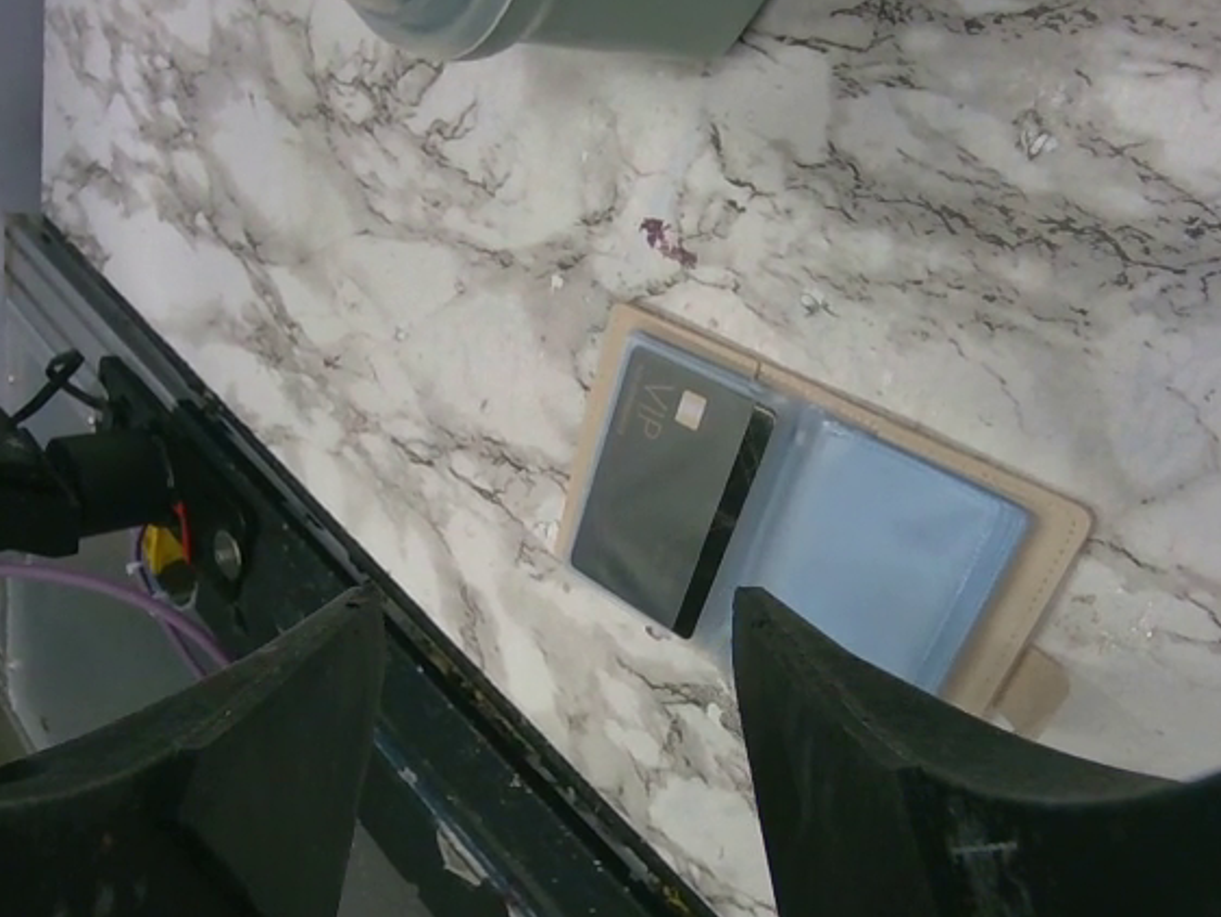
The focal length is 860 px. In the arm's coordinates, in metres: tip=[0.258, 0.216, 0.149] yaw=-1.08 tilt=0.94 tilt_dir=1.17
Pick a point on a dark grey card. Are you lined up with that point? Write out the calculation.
Dark grey card: pixel (685, 442)
Going straight down, the gripper lands at: (857, 493)
Offset right in the picture ~ -0.056 m
Offset up in the picture ~ 0.010 m
Picture right, in the arm's axes = (cos(yaw), sin(yaw)) = (cos(-1.08), sin(-1.08)) = (0.471, -0.882)
Picture up, in the arm's axes = (-sin(yaw), cos(yaw)) = (0.882, 0.471)
Move = offset right * picture right + offset up * picture up = -0.056 * (0.471, -0.882) + 0.010 * (0.882, 0.471) = (-0.018, 0.054) m
Goal = tip + move = (0.258, 0.216) + (-0.018, 0.054) = (0.240, 0.270) m
Length of the move = sqrt((-0.018)**2 + 0.054**2) = 0.057 m
Lined up (within 0.02 m)? 0.057 >= 0.02, so no
